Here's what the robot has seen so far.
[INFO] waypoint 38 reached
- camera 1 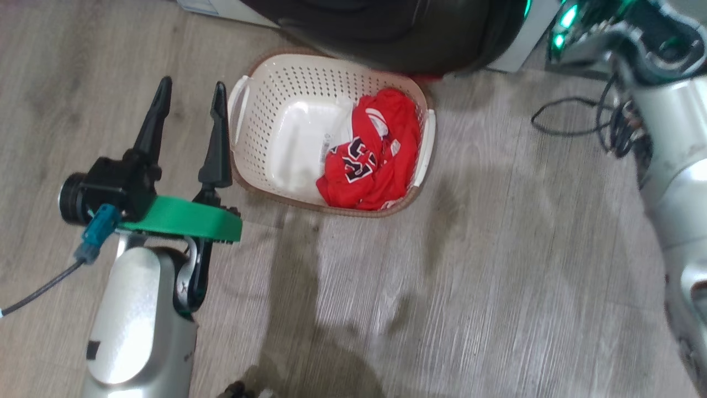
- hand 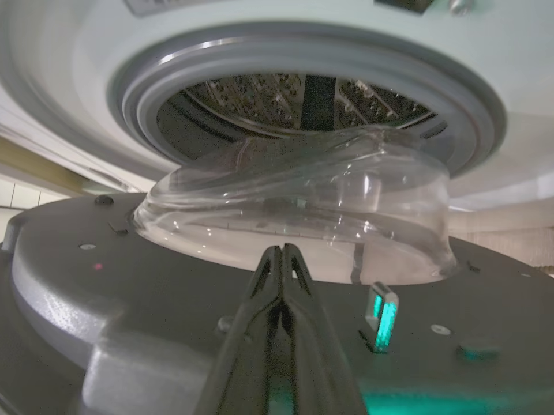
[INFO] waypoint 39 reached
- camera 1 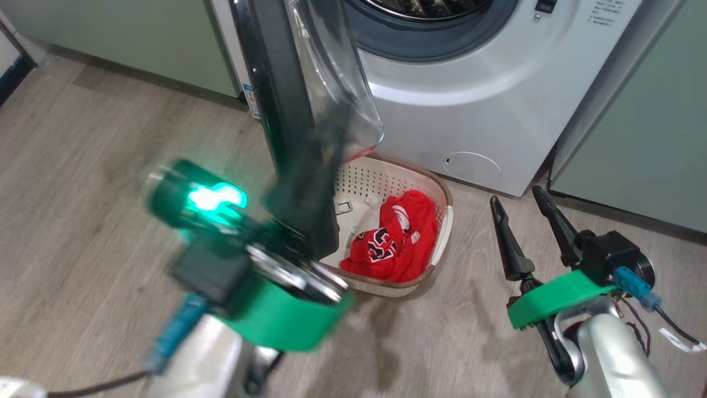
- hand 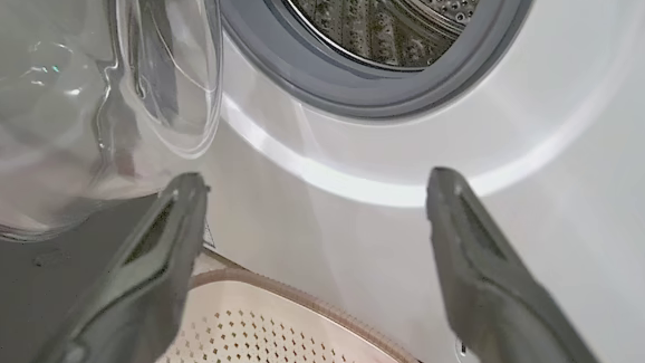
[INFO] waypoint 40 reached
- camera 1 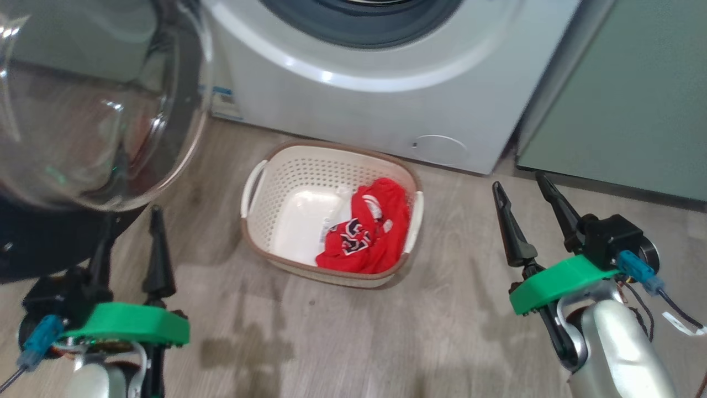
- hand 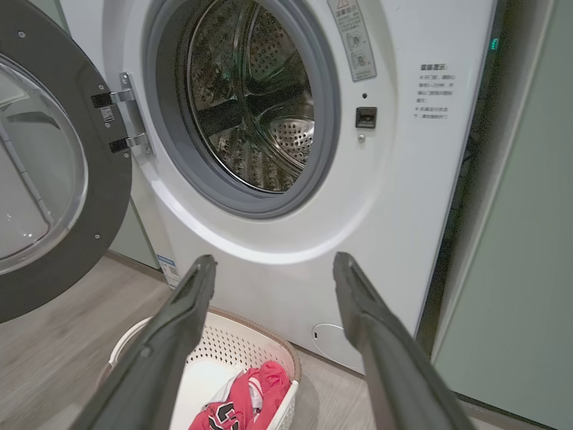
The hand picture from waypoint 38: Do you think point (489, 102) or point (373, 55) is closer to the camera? point (373, 55)
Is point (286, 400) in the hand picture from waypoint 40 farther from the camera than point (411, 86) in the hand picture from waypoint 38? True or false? true
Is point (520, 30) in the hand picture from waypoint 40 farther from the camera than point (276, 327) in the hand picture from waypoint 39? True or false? false
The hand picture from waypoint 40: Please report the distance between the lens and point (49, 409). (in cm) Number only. 54.5
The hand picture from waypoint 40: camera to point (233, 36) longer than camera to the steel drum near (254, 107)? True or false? false
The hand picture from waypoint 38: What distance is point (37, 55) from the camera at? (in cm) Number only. 17.2
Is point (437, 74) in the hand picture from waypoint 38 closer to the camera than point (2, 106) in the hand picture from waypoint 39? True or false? true
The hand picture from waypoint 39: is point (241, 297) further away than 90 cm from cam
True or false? false
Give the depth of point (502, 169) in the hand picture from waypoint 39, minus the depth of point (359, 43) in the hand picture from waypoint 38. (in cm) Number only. 28.4
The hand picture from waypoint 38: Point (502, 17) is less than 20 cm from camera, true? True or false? true
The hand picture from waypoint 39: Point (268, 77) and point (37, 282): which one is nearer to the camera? point (37, 282)
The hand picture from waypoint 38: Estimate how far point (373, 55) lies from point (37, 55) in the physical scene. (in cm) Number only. 20.4
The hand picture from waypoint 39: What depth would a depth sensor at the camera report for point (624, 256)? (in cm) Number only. 39.4
